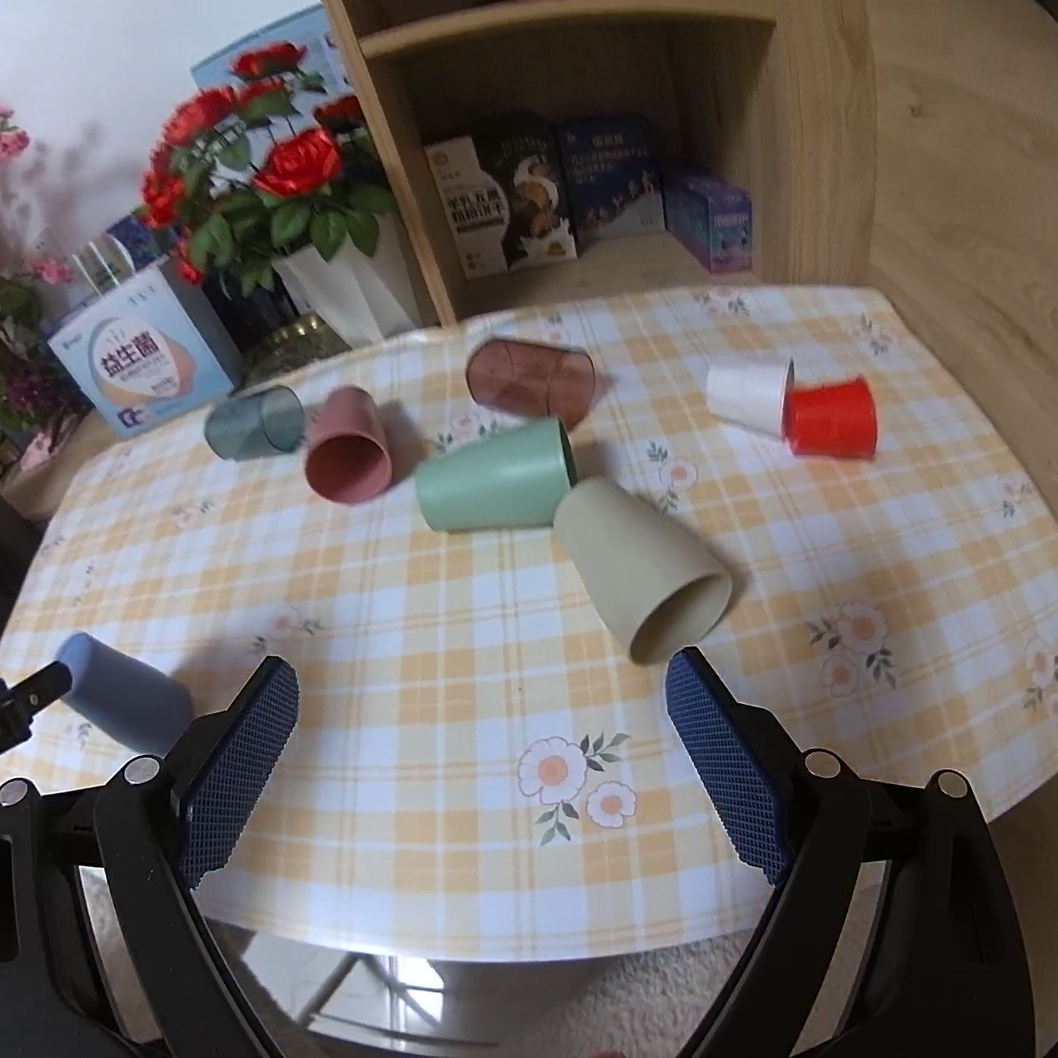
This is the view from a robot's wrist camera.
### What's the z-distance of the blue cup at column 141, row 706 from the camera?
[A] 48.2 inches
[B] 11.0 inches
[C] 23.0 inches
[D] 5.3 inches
B

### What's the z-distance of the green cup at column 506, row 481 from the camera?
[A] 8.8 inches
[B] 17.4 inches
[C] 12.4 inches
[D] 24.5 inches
C

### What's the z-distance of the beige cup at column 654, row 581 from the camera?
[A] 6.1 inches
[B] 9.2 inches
B

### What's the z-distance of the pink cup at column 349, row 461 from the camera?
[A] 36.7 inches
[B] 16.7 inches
B

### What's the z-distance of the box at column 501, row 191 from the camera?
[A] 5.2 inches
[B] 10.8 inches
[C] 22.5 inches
C

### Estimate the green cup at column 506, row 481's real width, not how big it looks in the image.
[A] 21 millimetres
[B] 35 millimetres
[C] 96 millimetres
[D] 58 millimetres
D

